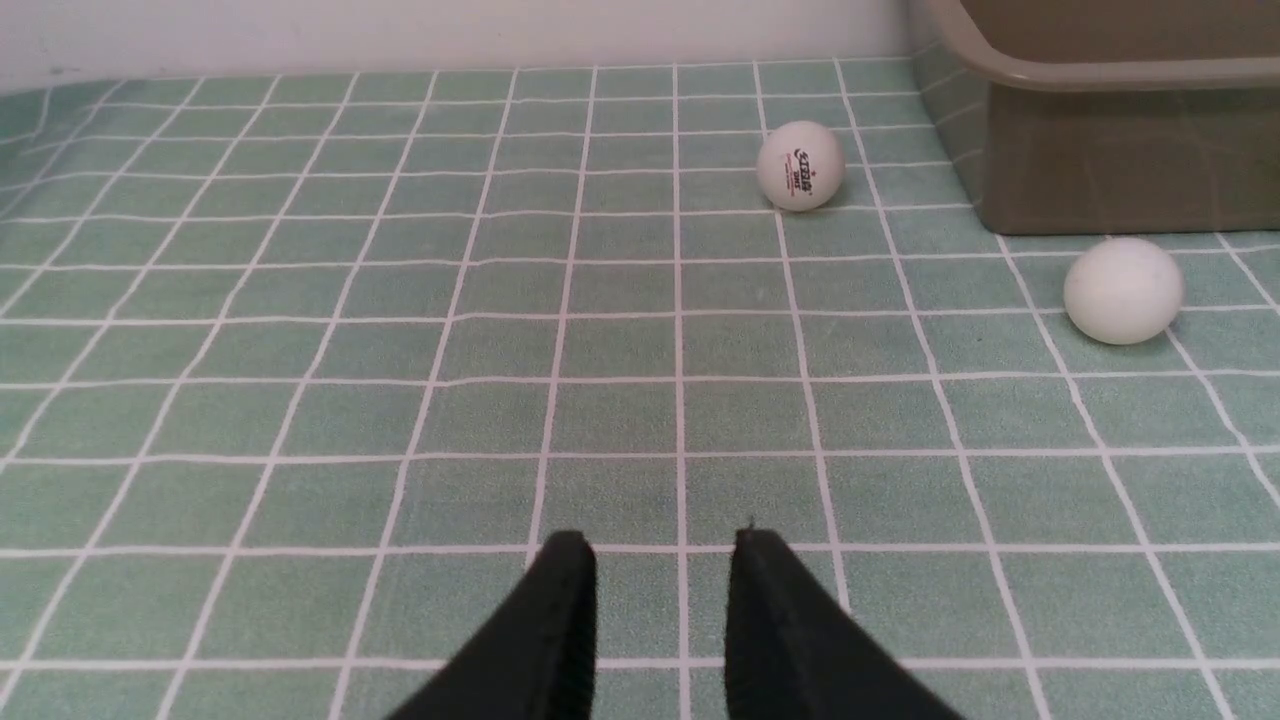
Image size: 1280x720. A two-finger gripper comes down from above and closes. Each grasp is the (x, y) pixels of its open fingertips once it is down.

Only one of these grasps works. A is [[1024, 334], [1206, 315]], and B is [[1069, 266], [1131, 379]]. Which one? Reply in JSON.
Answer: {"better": "A", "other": "blocked"}

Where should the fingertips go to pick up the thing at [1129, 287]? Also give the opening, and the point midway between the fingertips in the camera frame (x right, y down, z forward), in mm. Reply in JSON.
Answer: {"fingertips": [[1027, 312], [1196, 324]], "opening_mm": 61, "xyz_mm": [179, -21, 349]}

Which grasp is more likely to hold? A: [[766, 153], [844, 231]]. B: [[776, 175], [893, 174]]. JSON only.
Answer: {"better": "A", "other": "finger_hits_object"}

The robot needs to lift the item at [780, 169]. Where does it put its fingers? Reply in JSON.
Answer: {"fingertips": [[739, 188], [857, 187]]}

